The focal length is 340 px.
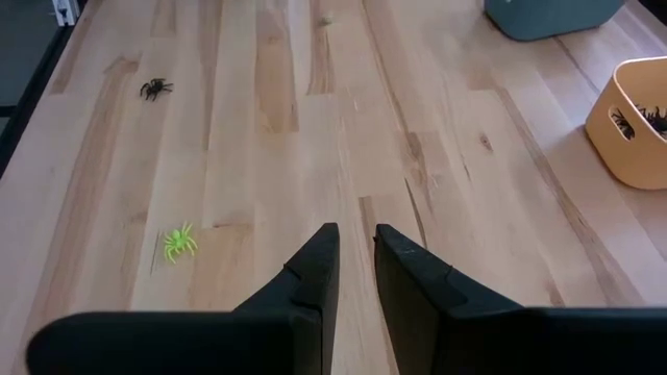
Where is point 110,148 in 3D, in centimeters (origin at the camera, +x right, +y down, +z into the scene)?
(-20.9, -3.6, 32.0)

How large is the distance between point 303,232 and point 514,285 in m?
0.161

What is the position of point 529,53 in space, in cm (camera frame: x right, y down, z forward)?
(22.6, -15.0, 38.1)

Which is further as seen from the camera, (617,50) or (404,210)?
(617,50)

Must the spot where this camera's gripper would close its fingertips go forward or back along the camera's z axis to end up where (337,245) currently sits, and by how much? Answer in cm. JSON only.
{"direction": "back", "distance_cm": 1.9}

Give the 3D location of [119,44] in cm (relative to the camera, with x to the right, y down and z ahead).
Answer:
(-25.6, -17.2, 40.7)

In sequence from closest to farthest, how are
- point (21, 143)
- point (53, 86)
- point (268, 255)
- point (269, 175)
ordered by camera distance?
point (268, 255)
point (269, 175)
point (21, 143)
point (53, 86)

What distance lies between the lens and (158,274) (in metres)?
0.254

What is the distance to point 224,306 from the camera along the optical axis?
24.1cm

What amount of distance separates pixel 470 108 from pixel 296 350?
1.143 feet

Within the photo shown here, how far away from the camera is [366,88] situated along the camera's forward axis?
35.7 centimetres

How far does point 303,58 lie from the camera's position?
1.261ft

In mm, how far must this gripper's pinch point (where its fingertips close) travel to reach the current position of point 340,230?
163

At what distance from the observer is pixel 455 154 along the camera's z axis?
1.012 feet

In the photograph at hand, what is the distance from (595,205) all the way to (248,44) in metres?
0.386

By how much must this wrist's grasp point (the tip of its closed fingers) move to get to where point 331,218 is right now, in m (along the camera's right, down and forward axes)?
(-0.009, 0.008, 0.168)

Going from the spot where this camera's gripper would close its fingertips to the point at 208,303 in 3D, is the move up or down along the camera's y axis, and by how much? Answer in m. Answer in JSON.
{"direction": "down", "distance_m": 0.066}

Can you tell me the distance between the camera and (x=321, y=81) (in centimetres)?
36.4

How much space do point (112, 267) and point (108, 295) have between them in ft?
0.072

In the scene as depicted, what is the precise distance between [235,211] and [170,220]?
5.3 centimetres

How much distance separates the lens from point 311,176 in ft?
0.980

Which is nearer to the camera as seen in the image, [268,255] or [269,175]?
[268,255]

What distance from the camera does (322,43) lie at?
39.9 cm

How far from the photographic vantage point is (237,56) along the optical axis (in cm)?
38.9

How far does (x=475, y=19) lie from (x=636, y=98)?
0.195 metres

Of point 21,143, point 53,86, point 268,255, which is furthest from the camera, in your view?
point 53,86

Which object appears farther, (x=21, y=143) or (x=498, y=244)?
(x=21, y=143)
